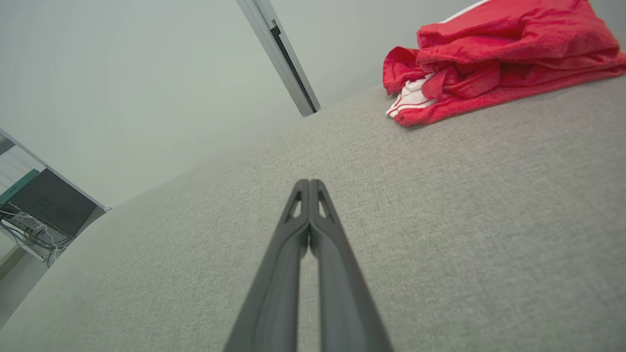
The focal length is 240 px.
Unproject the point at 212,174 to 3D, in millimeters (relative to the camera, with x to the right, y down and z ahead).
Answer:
(-166, 3, 402)

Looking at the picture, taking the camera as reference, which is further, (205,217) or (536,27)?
(205,217)

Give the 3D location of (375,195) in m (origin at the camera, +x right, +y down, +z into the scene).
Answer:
(0.055, 0.019, 0.207)

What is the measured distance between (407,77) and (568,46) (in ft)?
0.498

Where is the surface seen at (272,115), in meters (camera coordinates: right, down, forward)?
(-0.117, -0.170, 0.713)

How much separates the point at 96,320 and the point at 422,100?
17.44 inches

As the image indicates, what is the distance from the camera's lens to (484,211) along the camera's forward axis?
0.517ft

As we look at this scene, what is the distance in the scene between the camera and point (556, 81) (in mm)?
203

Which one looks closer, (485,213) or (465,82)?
(485,213)

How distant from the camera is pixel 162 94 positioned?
678 millimetres

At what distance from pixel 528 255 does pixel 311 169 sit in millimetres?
195

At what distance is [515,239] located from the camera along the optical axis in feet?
0.455

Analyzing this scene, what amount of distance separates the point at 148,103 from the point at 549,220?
869 millimetres

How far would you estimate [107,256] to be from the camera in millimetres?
359

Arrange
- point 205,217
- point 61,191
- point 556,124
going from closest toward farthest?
point 556,124 → point 205,217 → point 61,191

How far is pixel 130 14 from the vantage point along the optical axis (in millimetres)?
554

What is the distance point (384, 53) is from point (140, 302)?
26.52 inches

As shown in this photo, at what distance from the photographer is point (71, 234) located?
165.0cm

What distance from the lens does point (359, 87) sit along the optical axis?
0.663 m

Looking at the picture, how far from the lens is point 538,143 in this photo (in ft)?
0.576

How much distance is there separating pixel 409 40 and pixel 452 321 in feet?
2.084

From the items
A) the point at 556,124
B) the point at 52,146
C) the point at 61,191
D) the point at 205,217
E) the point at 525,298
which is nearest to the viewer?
the point at 525,298
